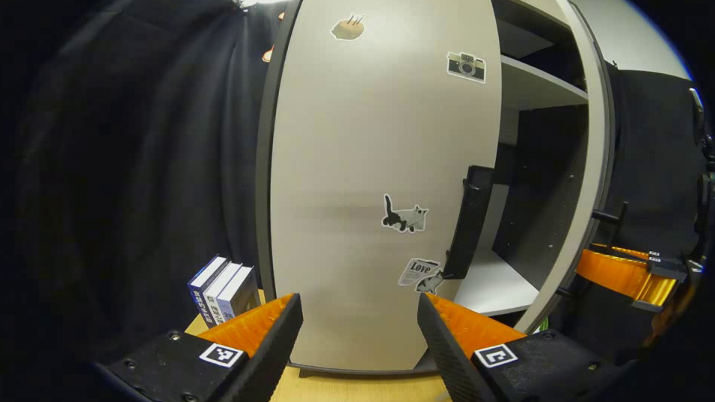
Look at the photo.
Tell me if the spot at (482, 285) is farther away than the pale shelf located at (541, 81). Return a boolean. True
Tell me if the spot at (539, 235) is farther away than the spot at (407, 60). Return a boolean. True
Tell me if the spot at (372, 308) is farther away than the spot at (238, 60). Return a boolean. False
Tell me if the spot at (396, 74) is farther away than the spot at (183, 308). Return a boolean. False
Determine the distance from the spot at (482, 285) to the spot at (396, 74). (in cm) 44.8
